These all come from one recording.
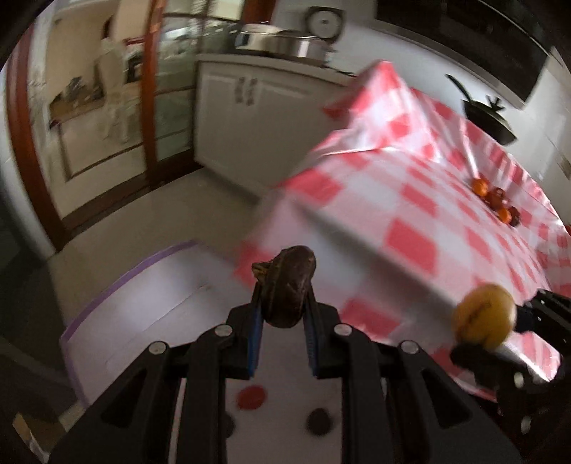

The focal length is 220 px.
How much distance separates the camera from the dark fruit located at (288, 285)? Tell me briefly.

Close to 9.7 centimetres.

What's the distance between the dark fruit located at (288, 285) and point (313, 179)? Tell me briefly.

roughly 13.7 centimetres

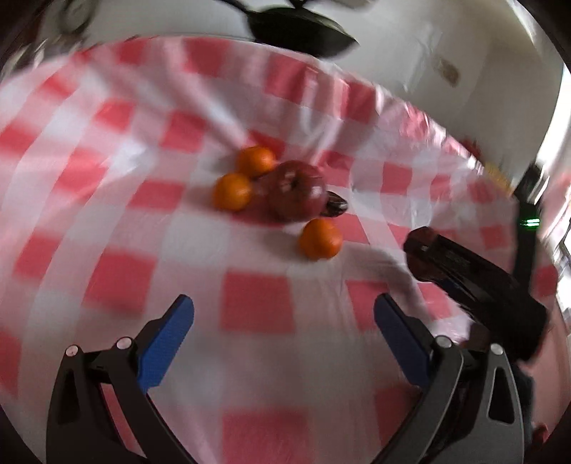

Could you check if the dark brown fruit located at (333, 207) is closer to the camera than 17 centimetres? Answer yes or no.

No.

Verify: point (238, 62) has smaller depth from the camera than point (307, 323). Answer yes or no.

No.

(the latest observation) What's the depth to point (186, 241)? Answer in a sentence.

I'd estimate 18.2 centimetres.

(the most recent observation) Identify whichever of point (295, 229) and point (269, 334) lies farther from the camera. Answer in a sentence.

Point (295, 229) is the more distant one.

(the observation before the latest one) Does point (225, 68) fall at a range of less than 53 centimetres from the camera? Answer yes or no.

No.

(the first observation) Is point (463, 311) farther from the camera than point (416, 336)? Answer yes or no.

No.

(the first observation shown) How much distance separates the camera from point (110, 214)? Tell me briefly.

98.0 centimetres or so.

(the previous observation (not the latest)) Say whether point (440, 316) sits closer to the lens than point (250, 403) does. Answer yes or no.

Yes.

